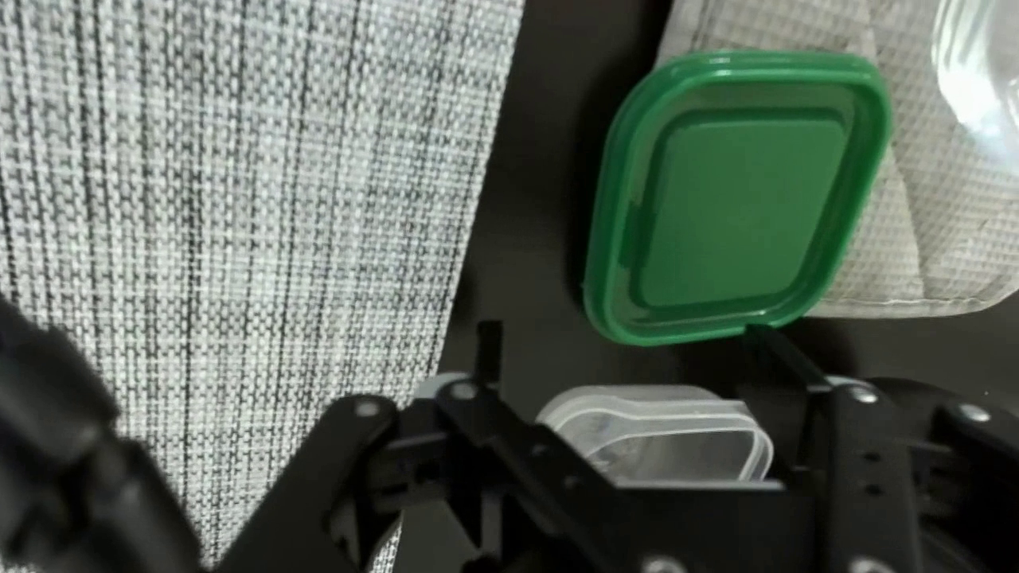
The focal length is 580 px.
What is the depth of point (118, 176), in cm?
12.2
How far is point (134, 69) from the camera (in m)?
0.11
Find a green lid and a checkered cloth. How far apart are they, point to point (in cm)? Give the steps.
Green lid: at (748, 134), depth ~ 15.4 cm
Checkered cloth: at (245, 138), depth ~ 12.6 cm
Gap across the image ~ 12.0 cm
Depth gap = 15.4 - 12.6 = 2.8 cm
Total distance = sqrt(gap across the image**2 + depth gap**2) = sqrt(12.0**2 + 2.8**2) = 12.3 cm
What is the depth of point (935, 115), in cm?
18.0
